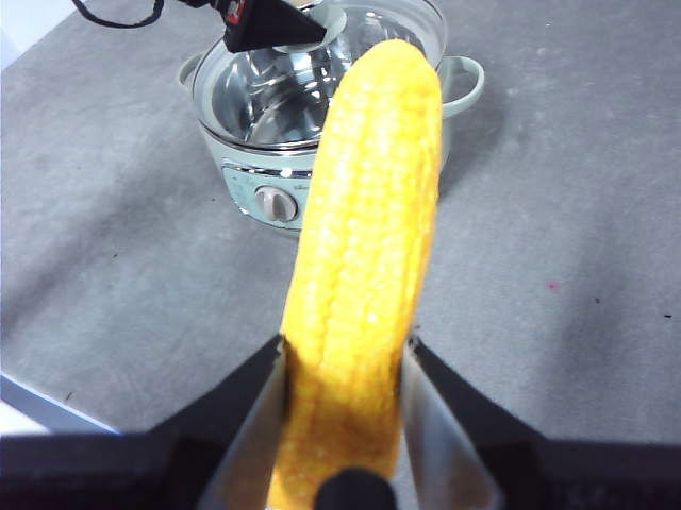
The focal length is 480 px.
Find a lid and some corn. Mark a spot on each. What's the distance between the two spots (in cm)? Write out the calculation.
Lid: pixel (263, 100), depth ≈ 51.2 cm
Corn: pixel (369, 213), depth ≈ 11.5 cm
Gap across the image ≈ 18.1 cm
Depth gap = 51.2 - 11.5 = 39.7 cm
Straight-line distance = √(gap across the image² + depth gap²) = √(18.1² + 39.7²) = 43.6 cm
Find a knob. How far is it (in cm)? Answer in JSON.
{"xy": [275, 202], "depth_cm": 41.2}
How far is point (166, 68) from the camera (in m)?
0.731
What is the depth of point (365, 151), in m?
0.114
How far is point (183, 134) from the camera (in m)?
0.633
